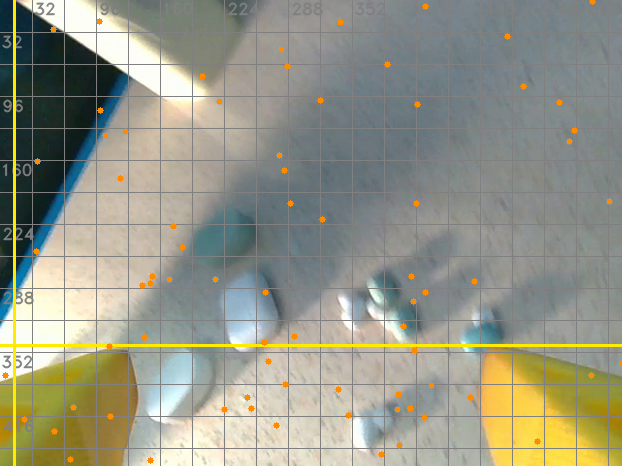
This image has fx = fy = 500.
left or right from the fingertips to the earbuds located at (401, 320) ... right
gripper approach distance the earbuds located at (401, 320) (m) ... 0.17
